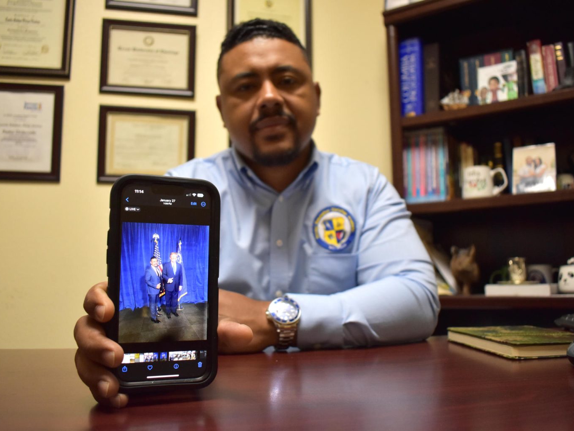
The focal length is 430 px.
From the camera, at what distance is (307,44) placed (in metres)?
1.69

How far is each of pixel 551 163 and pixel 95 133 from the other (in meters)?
1.55

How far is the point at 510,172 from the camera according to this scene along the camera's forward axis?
4.82ft

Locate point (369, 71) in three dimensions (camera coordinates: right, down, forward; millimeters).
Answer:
(339, -588, 1737)

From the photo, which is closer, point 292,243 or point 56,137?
point 292,243

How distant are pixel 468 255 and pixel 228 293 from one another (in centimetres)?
100

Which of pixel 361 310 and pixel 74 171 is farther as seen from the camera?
pixel 74 171

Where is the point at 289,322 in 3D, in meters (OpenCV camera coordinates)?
(0.01, 0.18, 0.74)

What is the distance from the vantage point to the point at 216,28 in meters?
1.64

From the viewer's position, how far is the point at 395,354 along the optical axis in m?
0.68

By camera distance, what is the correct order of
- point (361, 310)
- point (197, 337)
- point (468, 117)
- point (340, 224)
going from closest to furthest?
point (197, 337)
point (361, 310)
point (340, 224)
point (468, 117)

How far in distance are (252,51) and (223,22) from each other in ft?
1.89

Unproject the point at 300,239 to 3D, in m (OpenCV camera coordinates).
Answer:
(0.04, 0.06, 1.14)

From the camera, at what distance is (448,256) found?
1.60m

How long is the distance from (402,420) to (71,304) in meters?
1.41

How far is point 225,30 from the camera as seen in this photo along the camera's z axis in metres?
1.63

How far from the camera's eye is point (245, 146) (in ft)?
3.93

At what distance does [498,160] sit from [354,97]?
60 centimetres

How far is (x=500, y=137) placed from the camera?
1.57 m

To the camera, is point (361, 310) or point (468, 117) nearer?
point (361, 310)

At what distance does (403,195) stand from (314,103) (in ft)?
1.74

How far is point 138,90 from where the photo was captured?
1564mm

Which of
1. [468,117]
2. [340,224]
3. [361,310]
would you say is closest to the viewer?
[361,310]
